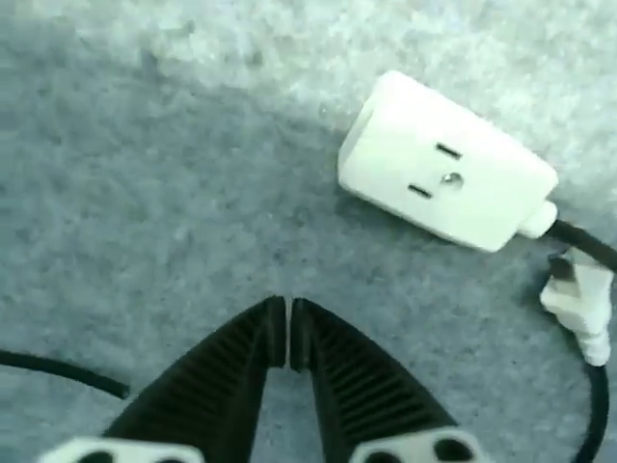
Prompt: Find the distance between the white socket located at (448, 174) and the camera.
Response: 11.8 centimetres

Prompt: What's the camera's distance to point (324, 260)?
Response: 14.7 centimetres

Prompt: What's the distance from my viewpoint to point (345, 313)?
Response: 15.6 centimetres

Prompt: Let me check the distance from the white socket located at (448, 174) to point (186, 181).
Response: 7.8 centimetres

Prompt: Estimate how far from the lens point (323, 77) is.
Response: 12.2 centimetres

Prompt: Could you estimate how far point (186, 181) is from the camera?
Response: 13.5 centimetres

